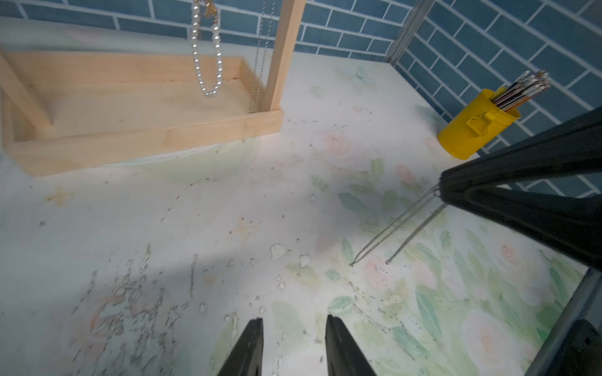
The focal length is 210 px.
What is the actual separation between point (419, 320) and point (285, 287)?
0.17 m

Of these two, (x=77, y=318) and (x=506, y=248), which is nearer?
(x=77, y=318)

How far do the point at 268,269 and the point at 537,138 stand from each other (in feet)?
0.72

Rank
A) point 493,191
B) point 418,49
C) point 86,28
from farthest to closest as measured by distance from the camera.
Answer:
point 418,49, point 86,28, point 493,191

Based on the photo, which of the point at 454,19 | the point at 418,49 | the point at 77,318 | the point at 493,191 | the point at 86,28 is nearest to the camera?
the point at 493,191

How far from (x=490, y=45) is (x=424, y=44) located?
0.17m

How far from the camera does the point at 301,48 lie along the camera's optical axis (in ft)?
1.85

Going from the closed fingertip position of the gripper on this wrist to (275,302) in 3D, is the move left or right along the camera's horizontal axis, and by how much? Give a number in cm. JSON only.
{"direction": "left", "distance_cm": 2.0}

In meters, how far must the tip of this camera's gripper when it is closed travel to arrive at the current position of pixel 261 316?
0.13

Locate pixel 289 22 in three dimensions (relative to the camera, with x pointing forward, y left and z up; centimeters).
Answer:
(24.0, 0.6, 19.1)

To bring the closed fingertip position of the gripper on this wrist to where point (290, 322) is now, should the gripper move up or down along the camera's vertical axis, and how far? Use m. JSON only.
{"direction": "down", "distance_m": 0.065}

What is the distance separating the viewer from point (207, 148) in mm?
295

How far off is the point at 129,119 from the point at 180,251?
191 millimetres

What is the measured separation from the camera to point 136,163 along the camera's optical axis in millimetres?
252

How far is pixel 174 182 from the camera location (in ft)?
0.83

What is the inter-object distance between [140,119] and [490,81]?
2.508ft

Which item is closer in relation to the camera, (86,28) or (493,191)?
(493,191)

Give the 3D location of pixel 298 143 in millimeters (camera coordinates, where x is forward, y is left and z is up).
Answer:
(357, -8, 93)

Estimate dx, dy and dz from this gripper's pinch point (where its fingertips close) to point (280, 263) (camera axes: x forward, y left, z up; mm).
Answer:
(148, 16, -17)

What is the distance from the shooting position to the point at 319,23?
53.9cm

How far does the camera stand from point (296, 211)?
286 millimetres

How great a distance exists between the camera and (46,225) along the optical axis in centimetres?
19.5

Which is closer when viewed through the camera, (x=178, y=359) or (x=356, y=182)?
(x=178, y=359)

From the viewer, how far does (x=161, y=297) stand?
0.19 meters

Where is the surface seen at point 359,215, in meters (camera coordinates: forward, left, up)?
(0.316, -0.098, -0.020)

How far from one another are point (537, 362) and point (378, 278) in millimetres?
245

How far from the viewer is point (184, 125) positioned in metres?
0.26
